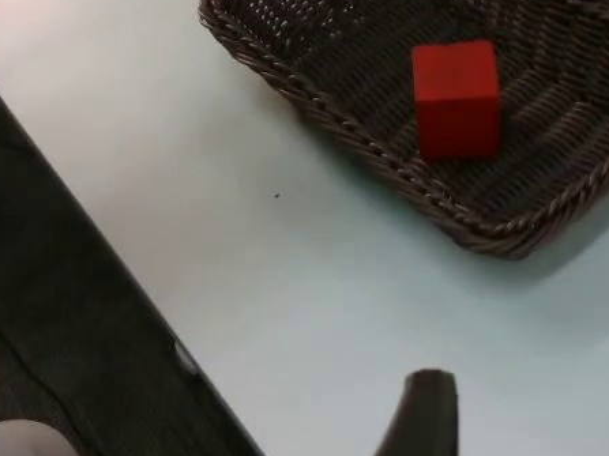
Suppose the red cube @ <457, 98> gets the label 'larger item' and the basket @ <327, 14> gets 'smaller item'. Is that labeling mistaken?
yes
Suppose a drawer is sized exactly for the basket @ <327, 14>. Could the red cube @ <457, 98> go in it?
yes
